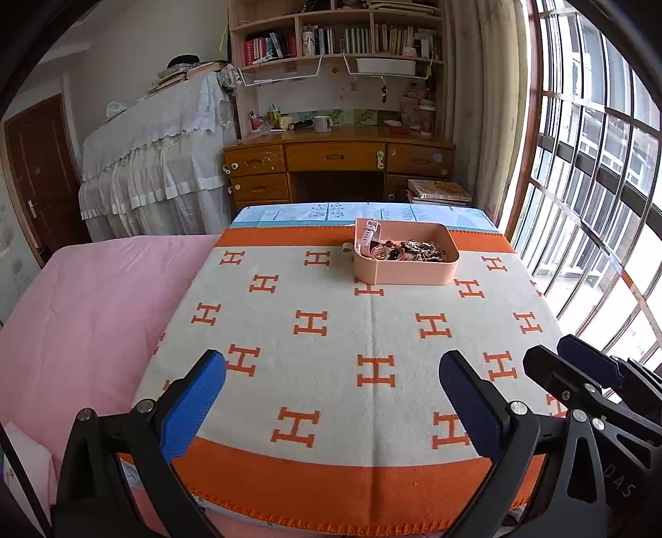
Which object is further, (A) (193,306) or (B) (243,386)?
(A) (193,306)

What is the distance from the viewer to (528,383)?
0.241 metres

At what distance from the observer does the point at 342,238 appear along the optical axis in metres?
0.509

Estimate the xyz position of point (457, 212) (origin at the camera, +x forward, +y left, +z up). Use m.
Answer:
(0.583, -0.331, 0.176)

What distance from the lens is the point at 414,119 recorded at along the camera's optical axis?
122.0 centimetres

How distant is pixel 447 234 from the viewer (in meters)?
0.429

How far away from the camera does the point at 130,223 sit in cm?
131.9

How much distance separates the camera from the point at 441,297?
0.372 meters

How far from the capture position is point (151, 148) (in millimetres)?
1102

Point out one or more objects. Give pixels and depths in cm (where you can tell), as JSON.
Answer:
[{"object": "barred window", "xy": [600, 186]}, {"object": "pink watch", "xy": [369, 234], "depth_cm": 42.2}, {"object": "pink tray", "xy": [407, 272], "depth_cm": 38.2}, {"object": "orange-and-cream H-patterned blanket", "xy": [331, 331], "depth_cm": 34.1}, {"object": "pink bedsheet", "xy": [83, 310]}]

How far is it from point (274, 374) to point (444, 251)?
0.366 metres

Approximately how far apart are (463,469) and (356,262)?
0.328 metres

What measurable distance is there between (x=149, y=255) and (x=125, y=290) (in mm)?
183

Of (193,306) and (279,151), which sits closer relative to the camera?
(193,306)

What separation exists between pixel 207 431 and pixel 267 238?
39.5 centimetres

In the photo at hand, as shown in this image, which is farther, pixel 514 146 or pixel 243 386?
pixel 514 146

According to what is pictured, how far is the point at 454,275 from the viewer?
40.8 cm

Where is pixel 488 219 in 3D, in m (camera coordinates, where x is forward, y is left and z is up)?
(0.563, -0.418, 0.162)
